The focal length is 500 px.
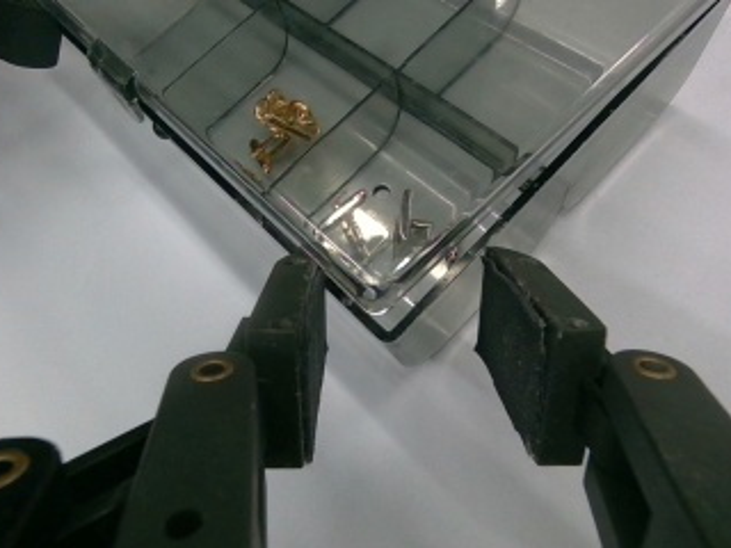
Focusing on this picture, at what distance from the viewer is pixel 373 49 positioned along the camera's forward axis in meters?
0.18

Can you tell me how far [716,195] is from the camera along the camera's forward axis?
139mm

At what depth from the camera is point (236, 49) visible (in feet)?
0.65

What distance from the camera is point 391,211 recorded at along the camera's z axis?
157mm

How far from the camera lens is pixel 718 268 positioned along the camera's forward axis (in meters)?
0.13

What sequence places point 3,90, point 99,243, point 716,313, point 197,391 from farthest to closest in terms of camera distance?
1. point 3,90
2. point 99,243
3. point 716,313
4. point 197,391

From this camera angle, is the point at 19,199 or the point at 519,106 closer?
the point at 519,106

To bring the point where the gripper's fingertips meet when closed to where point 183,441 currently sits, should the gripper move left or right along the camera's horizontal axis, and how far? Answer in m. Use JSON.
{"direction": "left", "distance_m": 0.032}

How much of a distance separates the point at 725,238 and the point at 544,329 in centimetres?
9.6

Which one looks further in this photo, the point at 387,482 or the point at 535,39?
the point at 535,39

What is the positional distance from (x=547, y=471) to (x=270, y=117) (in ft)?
0.46

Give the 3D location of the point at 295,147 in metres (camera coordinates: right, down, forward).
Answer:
(-0.024, -0.044, 0.174)

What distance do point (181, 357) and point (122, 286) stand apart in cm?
3.7

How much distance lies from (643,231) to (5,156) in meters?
0.24

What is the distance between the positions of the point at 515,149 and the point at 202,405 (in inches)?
4.94

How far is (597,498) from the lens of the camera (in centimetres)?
6.7

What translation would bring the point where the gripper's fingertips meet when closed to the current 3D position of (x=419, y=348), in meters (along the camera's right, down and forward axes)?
(0.003, 0.013, 0.021)

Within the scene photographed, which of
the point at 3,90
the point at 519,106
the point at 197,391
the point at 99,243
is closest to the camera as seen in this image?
the point at 197,391

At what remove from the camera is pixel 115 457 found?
0.07 m

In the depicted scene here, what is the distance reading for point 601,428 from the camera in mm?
69

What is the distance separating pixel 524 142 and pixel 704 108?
0.06 meters

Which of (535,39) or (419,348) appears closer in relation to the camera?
(419,348)

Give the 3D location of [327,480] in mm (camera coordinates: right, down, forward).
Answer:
(-10, 56, 134)

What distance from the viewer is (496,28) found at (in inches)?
6.88

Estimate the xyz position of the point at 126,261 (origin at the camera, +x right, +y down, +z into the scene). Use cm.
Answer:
(-8.4, -0.4, 17.6)

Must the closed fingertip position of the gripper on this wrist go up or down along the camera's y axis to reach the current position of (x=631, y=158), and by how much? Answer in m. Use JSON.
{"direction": "up", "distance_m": 0.041}

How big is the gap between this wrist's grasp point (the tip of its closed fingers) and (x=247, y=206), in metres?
0.05
